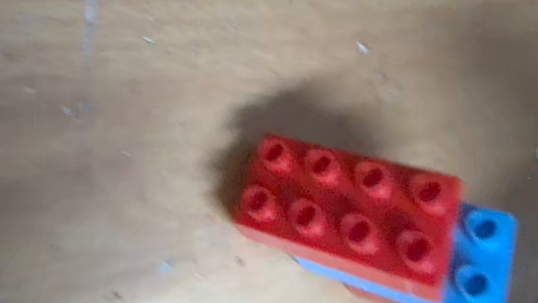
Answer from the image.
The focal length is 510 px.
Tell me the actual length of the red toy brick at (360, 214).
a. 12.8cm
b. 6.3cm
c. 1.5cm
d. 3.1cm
b
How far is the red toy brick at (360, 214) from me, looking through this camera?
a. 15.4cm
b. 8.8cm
a
